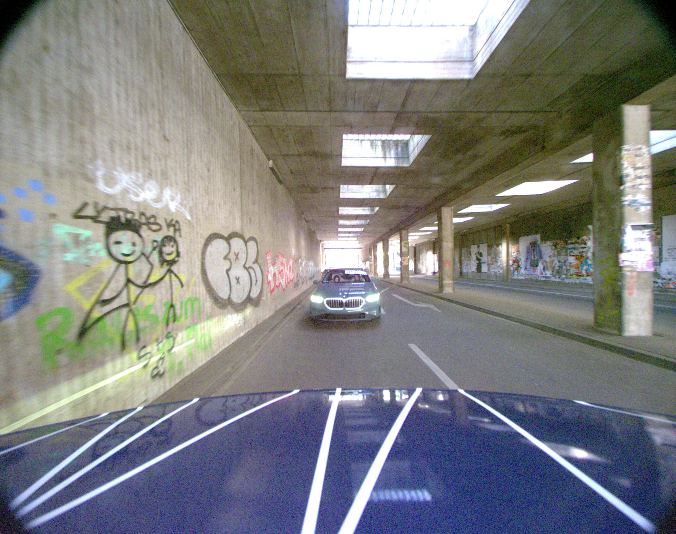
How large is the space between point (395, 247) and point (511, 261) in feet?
89.3

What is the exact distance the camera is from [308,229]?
59.3 feet

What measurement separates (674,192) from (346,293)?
13.9 meters

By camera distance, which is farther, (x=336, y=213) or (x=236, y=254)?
(x=336, y=213)

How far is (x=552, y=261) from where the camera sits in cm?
1474

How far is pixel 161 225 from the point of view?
2887 mm

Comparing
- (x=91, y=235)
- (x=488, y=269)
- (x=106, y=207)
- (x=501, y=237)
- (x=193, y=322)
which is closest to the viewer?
(x=91, y=235)

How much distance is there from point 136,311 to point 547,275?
19908mm

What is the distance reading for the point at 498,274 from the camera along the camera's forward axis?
1985cm

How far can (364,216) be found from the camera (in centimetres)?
1554

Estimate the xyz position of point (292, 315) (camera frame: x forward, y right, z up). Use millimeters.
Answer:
(8599, -1702, -1643)

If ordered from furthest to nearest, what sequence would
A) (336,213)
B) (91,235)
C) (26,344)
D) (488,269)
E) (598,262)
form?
(488,269) > (336,213) > (598,262) > (91,235) > (26,344)

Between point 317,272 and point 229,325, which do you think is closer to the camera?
point 229,325

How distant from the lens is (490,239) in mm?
20611

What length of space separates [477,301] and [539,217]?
10571mm

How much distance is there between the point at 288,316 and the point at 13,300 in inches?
260

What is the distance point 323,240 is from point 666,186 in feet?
84.2

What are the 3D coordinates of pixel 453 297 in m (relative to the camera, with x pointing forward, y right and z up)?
(10.53, 5.08, -1.24)

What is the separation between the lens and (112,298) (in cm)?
224

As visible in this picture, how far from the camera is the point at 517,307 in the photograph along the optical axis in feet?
28.4

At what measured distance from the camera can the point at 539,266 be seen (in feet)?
51.6

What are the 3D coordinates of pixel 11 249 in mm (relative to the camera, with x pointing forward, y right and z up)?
(1560, -2155, 129)

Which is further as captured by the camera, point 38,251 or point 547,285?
point 547,285
